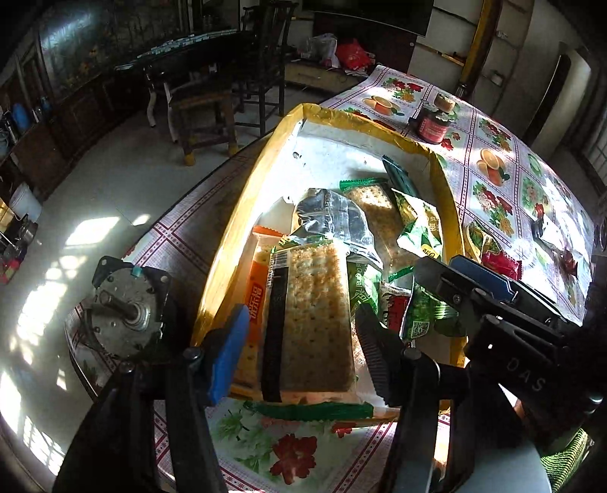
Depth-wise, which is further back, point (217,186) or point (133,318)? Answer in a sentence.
Of point (217,186) and point (133,318), the one with the larger depth is point (217,186).
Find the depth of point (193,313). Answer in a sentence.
The depth at point (193,313) is 156 millimeters.
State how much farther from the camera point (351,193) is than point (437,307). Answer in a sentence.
Point (351,193) sits deeper in the scene than point (437,307), by 80 millimeters.
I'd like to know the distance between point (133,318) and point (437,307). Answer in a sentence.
The real-world distance between point (133,318) and point (437,307) is approximately 183 millimeters.
